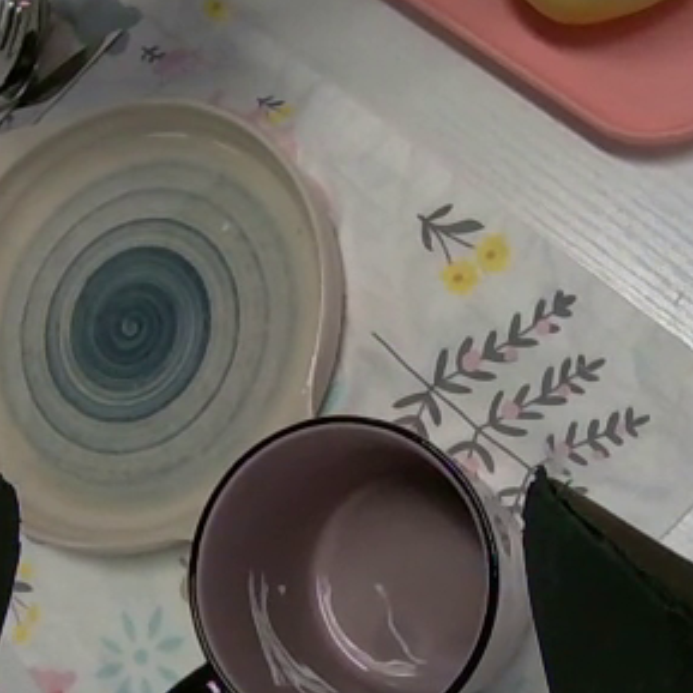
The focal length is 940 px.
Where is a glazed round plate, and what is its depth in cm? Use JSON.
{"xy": [142, 308], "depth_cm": 38.7}
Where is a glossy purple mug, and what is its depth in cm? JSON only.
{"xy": [353, 583], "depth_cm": 33.3}
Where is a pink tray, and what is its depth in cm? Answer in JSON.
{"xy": [663, 75], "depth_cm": 33.0}
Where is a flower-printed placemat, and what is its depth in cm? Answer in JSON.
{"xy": [487, 344], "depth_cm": 33.7}
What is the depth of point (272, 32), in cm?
39.8
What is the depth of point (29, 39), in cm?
43.7
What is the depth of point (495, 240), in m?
0.344
